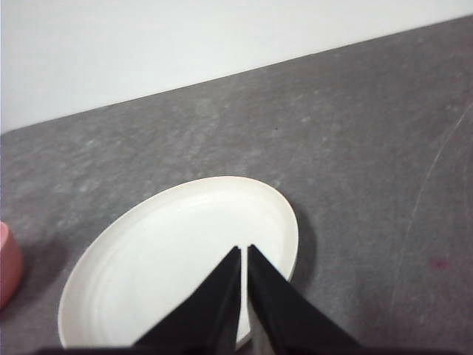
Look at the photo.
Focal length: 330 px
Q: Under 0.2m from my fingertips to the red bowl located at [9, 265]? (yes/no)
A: No
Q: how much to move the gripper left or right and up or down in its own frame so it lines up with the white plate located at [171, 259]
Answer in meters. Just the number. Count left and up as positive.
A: [+0.065, -0.106]
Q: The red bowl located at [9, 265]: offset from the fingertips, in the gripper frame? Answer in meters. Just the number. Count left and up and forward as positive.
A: [+0.217, -0.118, +0.156]
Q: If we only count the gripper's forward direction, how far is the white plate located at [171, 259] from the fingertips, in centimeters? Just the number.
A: 14.8
